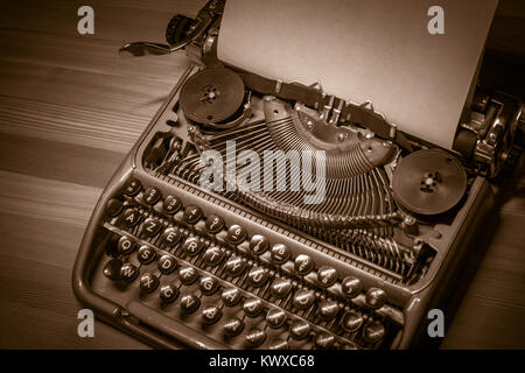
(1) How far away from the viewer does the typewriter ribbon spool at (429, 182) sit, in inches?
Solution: 20.8
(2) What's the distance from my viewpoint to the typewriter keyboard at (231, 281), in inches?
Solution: 22.6
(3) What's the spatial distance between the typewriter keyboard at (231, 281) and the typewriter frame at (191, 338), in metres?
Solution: 0.056
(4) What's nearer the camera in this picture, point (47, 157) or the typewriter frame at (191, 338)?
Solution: typewriter frame at (191, 338)
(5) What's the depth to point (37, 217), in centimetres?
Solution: 65.3
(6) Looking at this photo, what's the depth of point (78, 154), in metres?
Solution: 0.676
